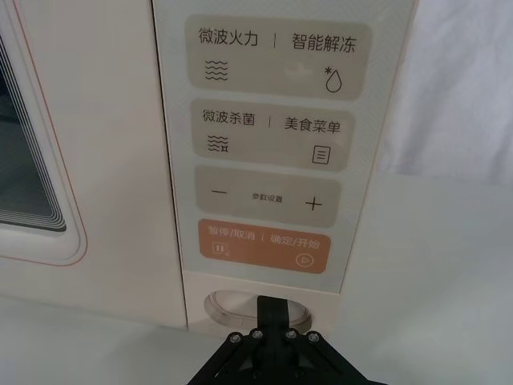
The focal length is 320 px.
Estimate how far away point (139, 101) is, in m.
0.117
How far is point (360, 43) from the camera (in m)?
0.095
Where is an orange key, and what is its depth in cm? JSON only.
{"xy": [264, 247], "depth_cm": 14.2}
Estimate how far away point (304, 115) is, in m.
0.109
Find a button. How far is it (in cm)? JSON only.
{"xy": [228, 305], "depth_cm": 16.8}
